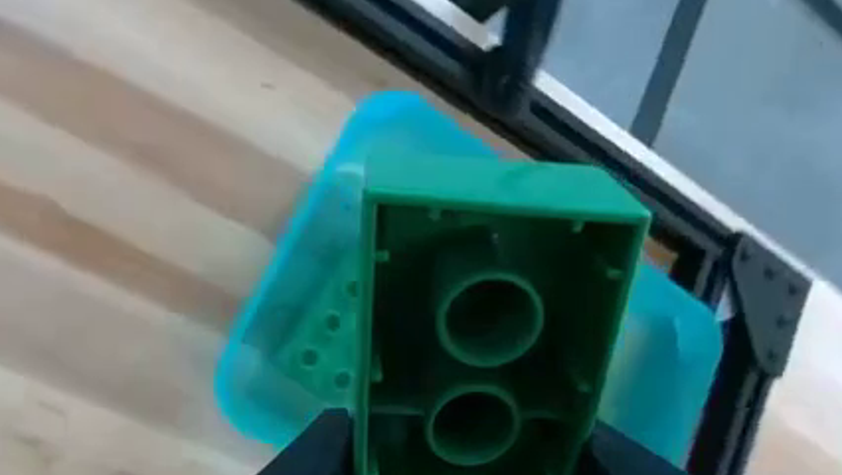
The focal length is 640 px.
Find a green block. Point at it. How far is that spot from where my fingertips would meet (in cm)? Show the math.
Where the fingertips would meet: pixel (445, 432), depth ≈ 10.9 cm
Green block: pixel (501, 240), depth ≈ 8.2 cm
Forward = object depth - fingertip depth = 8.2 - 10.9 = -2.7 cm
Right of the fingertips ≈ 0.5 cm
Down from the fingertips ≈ -2.9 cm
Total distance = √(forward² + right² + down²) = √((-2.7)² + 0.5² + (-2.9)²) = 4.0 cm
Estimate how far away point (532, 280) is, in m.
0.085
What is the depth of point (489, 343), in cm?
8.3
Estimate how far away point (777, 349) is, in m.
0.351
